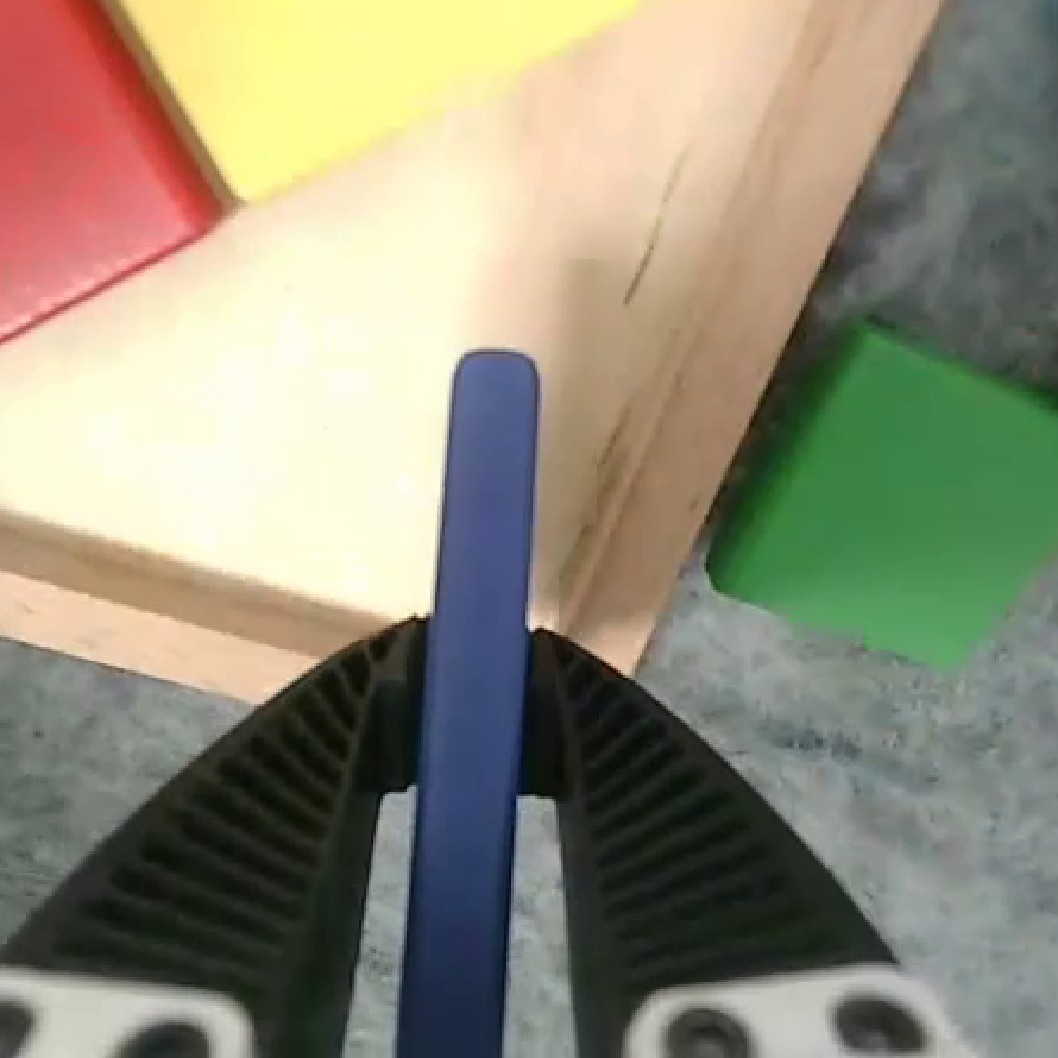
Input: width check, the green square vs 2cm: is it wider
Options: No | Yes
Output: Yes
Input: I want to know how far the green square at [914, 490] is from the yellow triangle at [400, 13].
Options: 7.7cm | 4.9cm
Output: 7.7cm
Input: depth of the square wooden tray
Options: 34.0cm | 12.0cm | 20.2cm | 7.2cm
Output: 12.0cm
